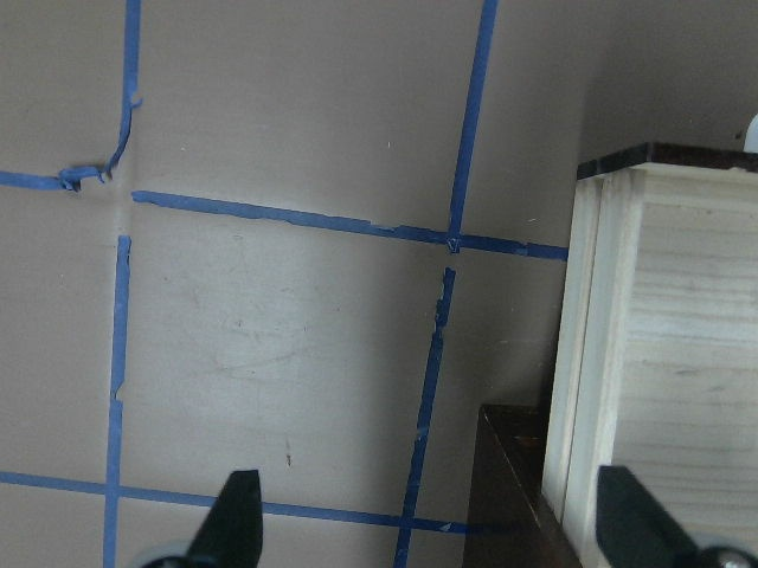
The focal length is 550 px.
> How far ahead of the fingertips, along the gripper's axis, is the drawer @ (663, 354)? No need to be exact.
about 15cm
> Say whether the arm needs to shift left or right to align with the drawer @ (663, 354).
right
